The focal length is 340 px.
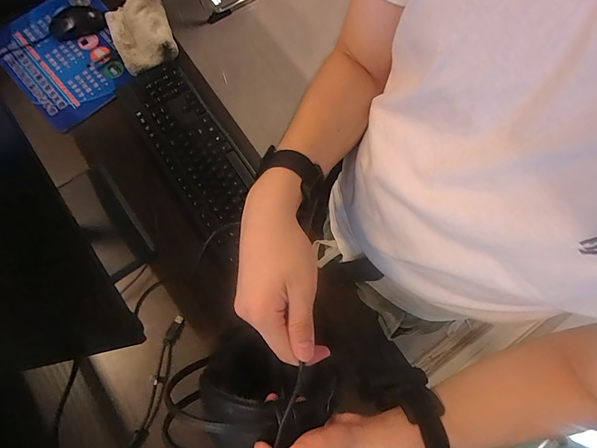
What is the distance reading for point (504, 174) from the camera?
0.684 feet

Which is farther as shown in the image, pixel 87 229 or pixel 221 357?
pixel 87 229

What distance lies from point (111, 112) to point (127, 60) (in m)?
0.121

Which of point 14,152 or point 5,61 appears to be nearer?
point 14,152

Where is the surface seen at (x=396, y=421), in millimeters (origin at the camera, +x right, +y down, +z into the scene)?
(87, 174, 303)

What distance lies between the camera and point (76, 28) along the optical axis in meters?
0.721

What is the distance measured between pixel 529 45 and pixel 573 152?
0.192 feet

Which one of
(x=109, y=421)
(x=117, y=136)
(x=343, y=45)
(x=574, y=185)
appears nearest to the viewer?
(x=574, y=185)

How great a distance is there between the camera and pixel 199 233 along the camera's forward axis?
0.636 m

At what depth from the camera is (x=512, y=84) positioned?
0.620 ft

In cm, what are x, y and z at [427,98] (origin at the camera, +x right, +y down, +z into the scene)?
(9.3, -9.1, 24.9)

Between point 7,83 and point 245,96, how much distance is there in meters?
1.015

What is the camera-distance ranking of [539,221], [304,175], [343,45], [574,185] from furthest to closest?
[343,45], [304,175], [539,221], [574,185]

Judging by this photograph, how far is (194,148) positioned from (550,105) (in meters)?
0.599

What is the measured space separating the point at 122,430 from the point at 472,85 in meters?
0.676

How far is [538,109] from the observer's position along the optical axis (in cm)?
17.9

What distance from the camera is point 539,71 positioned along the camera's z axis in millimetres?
175

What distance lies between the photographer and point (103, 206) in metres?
0.645

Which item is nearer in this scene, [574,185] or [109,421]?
[574,185]

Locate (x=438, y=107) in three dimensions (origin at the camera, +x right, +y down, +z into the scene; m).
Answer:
(0.099, -0.082, 0.242)

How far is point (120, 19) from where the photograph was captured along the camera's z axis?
707mm

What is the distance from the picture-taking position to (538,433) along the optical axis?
28.4cm

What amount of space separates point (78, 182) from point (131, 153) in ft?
0.365
